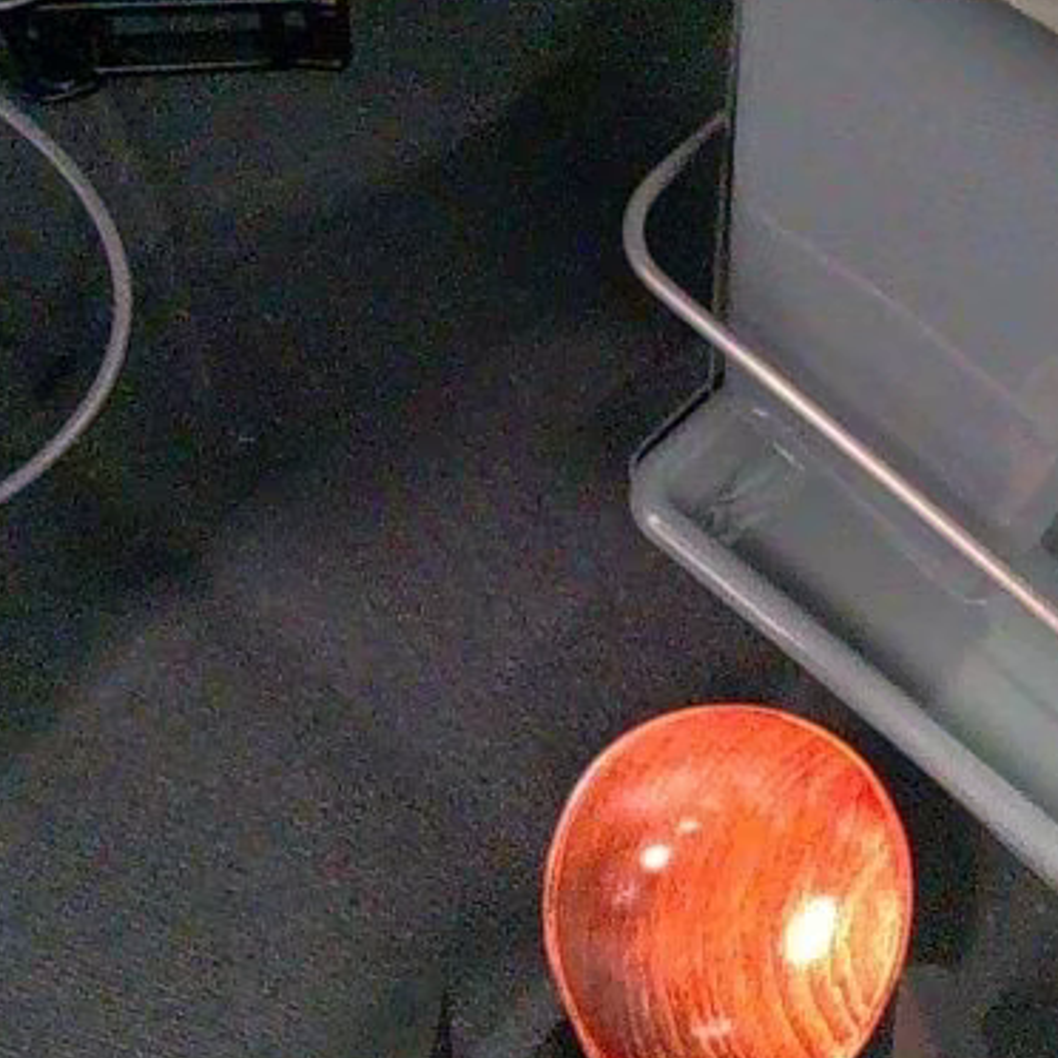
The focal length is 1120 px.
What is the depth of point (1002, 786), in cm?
19.6
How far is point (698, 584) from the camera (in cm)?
23.0
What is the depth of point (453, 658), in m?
0.23
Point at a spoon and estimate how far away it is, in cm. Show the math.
Location: (729, 857)
Edge pixels: (569, 1015), (908, 908)
Span in pixels = sqrt((908 - 569)**2 + (1015 - 908)**2) = 355 px
Physical span ~ 5.9 cm
Distance = focal length * physical span / span in pixels = 1120 * 5.9 / 355 = 18.6 cm
